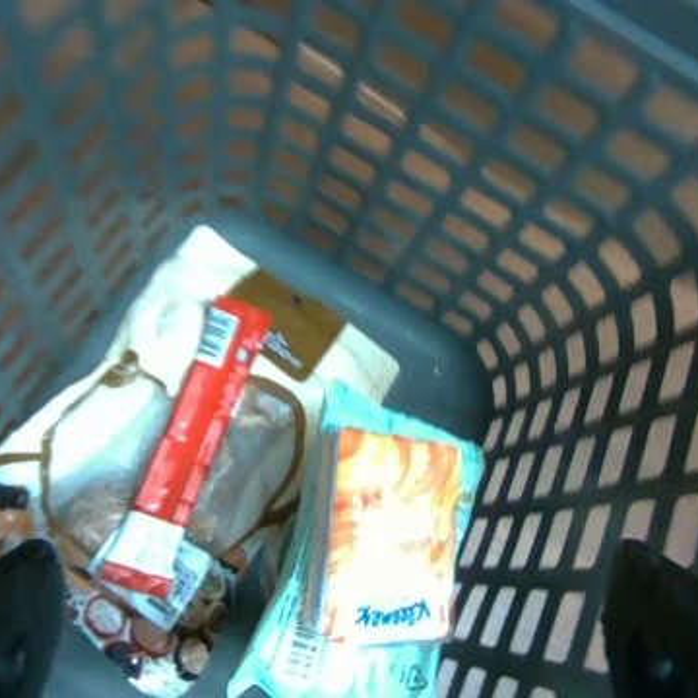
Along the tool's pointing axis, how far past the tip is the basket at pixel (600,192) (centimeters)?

approx. 21.1 cm

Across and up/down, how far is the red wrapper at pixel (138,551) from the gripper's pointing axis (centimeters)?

left 8.8 cm; down 14.4 cm

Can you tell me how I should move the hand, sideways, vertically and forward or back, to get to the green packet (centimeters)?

left 0.9 cm; down 14.1 cm; forward 9.1 cm

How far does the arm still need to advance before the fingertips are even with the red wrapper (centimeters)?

approx. 15.5 cm

